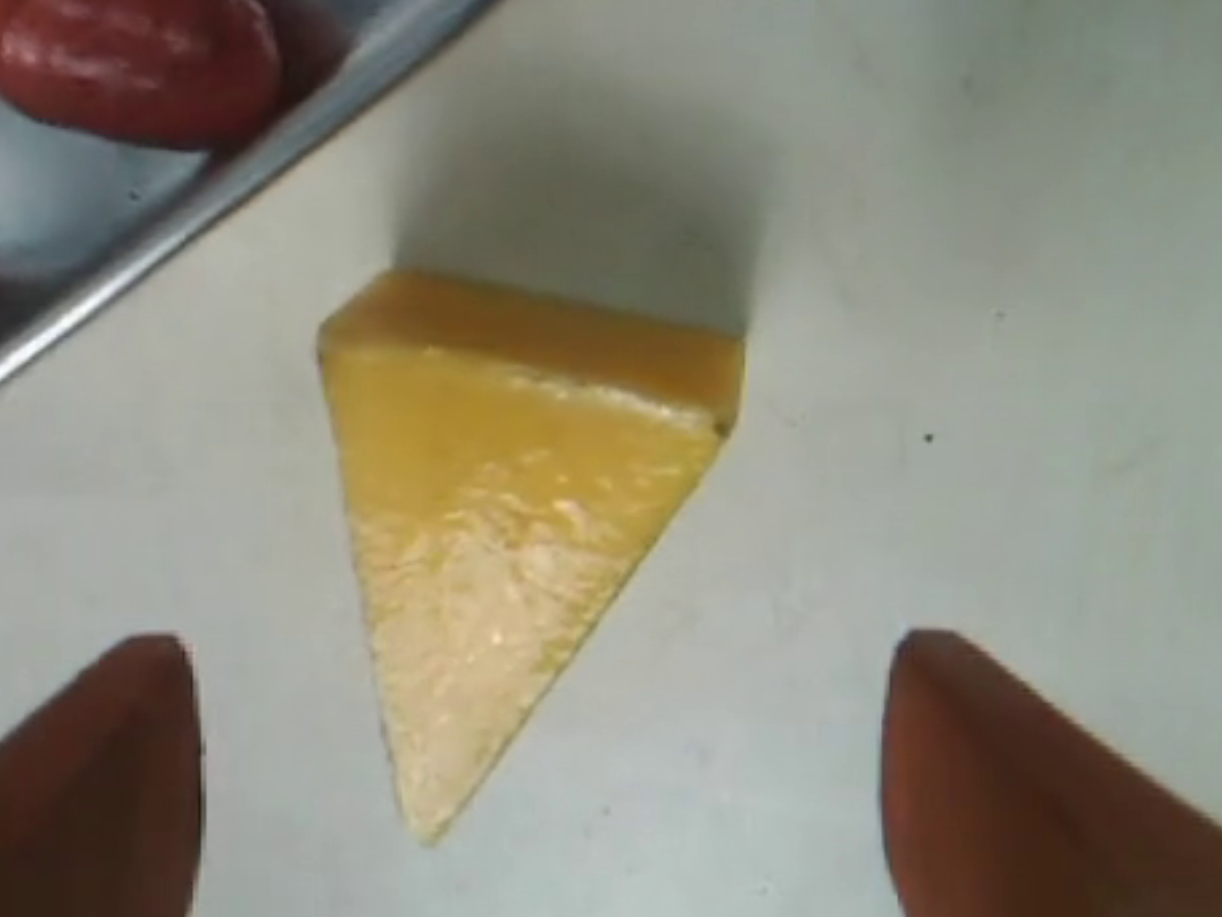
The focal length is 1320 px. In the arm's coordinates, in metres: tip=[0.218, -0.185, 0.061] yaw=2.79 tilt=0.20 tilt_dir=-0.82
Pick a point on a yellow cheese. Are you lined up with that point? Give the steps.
Yellow cheese: pixel (515, 500)
Where the gripper would land: (589, 587)
Error right in the picture ≈ -0.009 m
Error up in the picture ≈ 0.010 m
Picture right, in the arm's axes = (cos(yaw), sin(yaw)) = (cos(2.79), sin(2.79)) = (-0.939, 0.344)
Picture up, in the arm's axes = (-sin(yaw), cos(yaw)) = (-0.344, -0.939)
Move = error right × picture right + error up × picture up = -0.009 × (-0.939, 0.344) + 0.010 × (-0.344, -0.939) = (0.005, -0.012) m
New position = tip + move = (0.218, -0.185) + (0.005, -0.012) = (0.223, -0.197) m
Length of the move = √(0.005² + (-0.012)²) = 0.013 m
Lined up (within 0.02 m)? 0.013 < 0.02, so yes
